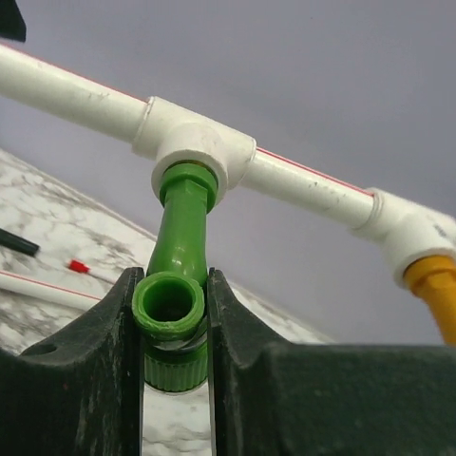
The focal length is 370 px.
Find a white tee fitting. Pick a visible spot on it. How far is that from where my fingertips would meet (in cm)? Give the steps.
Where the fingertips would meet: pixel (176, 279), depth ≈ 14.9 cm
White tee fitting: pixel (174, 135), depth ≈ 18.6 cm
Ahead = object depth - fingertip depth = 18.6 - 14.9 = 3.7 cm
Right of the fingertips ≈ -0.3 cm
Down from the fingertips ≈ -6.7 cm
Distance = √(ahead² + right² + down²) = √(3.7² + (-0.3)² + (-6.7)²) = 7.7 cm
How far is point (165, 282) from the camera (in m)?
0.117
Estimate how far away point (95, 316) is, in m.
0.096
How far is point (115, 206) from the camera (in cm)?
78.4
